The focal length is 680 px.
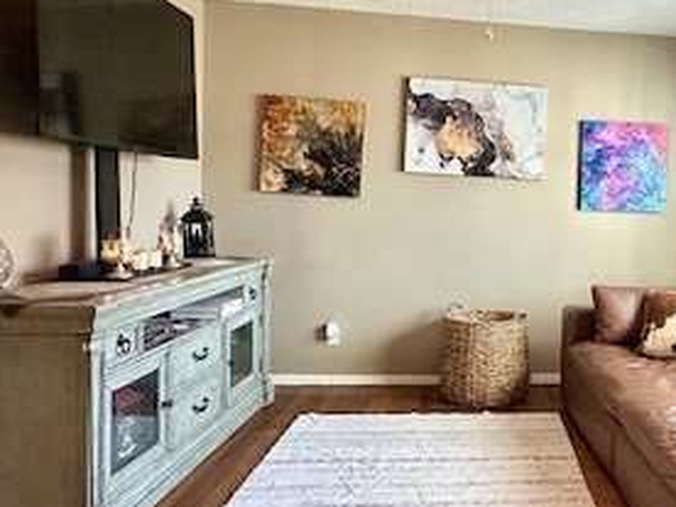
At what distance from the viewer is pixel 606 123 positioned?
14.3ft

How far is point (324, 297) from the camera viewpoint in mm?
4680

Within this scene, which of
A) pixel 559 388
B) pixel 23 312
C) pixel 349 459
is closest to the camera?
pixel 23 312

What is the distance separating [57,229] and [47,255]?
0.43 ft

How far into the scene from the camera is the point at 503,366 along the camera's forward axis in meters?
3.96

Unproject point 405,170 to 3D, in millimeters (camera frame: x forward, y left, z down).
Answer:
(4542, -482, -554)

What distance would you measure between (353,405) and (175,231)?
4.81ft

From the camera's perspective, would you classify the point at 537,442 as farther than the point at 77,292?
Yes

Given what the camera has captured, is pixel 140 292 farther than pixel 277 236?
No

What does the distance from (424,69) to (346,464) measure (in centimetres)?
259

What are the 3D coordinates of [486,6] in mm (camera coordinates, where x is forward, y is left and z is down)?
(4099, -930, -1525)

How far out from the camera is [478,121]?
4447 mm

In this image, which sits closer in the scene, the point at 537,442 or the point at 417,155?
the point at 537,442

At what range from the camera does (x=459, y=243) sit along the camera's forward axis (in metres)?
4.52

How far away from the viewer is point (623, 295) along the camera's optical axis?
3.65m

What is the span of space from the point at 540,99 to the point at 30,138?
9.51 feet

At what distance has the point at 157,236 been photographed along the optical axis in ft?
13.8

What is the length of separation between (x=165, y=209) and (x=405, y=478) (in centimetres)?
222

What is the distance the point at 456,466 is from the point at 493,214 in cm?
195

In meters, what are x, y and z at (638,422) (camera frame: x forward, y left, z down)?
(2.42, -1.16, 0.66)

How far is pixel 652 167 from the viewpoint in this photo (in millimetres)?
4322

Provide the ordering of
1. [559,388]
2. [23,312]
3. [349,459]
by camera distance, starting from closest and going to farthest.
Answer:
1. [23,312]
2. [349,459]
3. [559,388]

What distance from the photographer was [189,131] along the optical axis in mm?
3748
